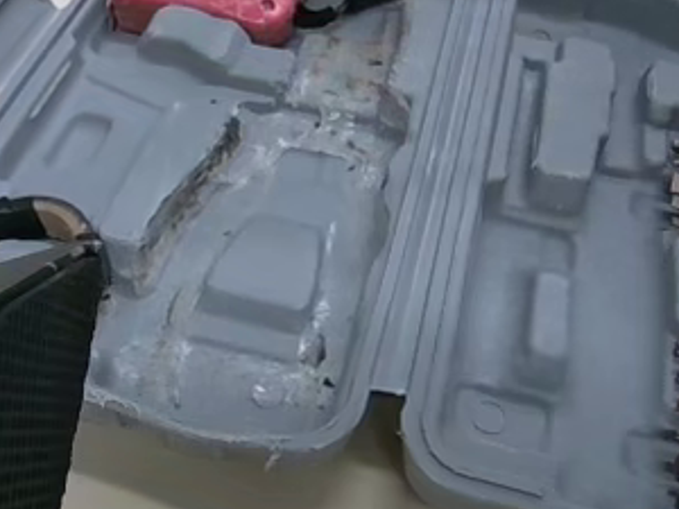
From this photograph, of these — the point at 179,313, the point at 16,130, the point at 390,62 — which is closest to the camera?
the point at 179,313

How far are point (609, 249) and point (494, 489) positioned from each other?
0.08 m

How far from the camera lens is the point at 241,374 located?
0.681ft

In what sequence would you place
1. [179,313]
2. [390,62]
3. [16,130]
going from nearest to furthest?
[179,313]
[16,130]
[390,62]

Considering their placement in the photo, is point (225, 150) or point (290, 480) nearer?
point (290, 480)

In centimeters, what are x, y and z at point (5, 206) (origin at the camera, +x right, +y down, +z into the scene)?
(-8.4, -1.2, 22.4)

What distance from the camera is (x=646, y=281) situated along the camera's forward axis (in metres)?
0.23

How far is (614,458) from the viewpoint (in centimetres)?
19.9

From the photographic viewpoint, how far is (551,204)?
238 millimetres

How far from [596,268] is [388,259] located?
0.178ft

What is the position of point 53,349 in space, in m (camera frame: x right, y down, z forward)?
(-0.027, 0.009, 0.085)

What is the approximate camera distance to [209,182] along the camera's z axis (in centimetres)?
24.2

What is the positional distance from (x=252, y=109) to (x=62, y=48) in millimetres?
60

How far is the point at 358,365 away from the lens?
7.80 inches

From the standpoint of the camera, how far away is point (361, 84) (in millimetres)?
270

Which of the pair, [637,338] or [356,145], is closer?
[637,338]

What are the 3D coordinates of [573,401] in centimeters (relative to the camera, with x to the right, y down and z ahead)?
(5.3, 3.3, 20.6)

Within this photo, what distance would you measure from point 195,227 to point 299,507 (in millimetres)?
77

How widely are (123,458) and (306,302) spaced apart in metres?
0.06

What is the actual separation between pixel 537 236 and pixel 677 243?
36 millimetres

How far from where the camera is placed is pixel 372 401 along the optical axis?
213mm

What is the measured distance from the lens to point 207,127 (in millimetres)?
247

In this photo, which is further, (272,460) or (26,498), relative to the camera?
(272,460)
